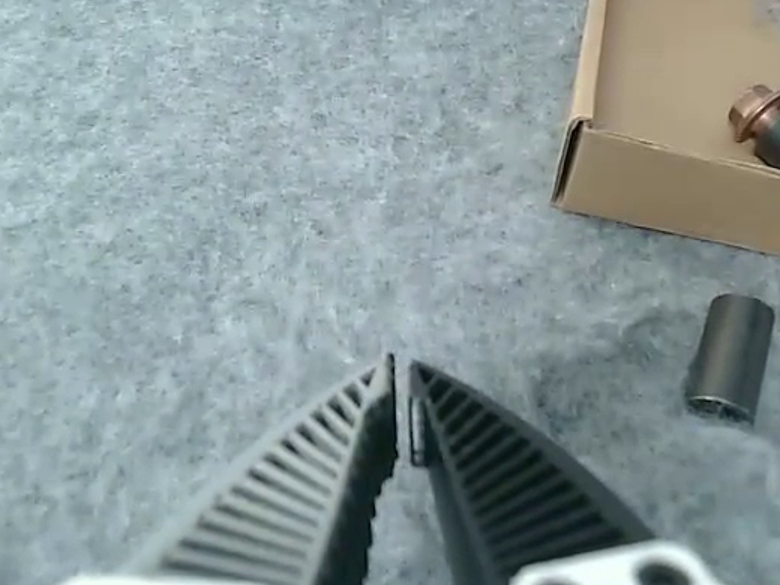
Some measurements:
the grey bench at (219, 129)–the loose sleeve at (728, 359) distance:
171 millimeters
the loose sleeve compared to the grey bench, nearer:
the loose sleeve
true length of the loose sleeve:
33 millimeters
